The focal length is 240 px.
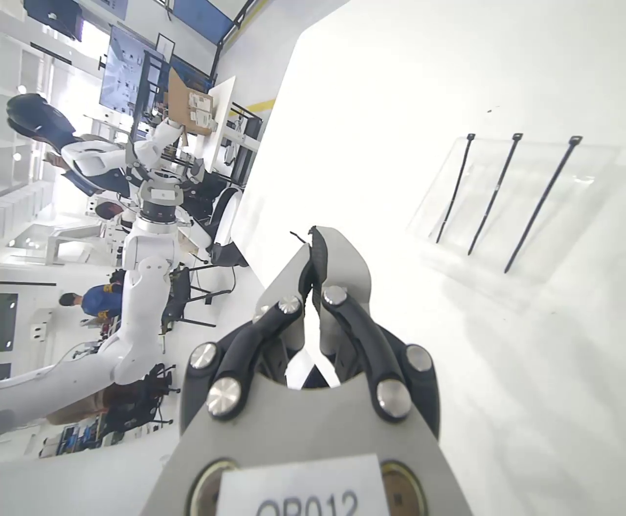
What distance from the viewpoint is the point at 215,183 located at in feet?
7.048

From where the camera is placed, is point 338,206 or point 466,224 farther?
point 338,206

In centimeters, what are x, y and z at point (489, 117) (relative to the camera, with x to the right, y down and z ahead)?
(16.4, -12.4, 21.1)

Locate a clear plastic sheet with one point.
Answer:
(577, 195)

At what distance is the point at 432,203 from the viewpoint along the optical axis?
24.1 centimetres

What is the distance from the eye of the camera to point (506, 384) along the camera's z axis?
0.172 metres

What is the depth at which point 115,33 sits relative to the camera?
2889 mm

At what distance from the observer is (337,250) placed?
0.345 ft

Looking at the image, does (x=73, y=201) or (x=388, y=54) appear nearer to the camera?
(x=388, y=54)

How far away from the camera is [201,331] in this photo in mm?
2772

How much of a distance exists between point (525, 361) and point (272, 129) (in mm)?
639

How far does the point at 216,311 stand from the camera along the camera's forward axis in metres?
2.587

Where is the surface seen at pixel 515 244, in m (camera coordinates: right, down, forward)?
(0.163, -0.002, 0.183)

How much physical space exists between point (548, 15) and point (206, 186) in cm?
230.2

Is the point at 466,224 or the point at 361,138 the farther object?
the point at 361,138

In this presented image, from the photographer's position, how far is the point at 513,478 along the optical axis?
159 millimetres

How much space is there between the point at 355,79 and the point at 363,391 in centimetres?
44.0

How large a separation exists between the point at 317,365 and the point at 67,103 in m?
5.142
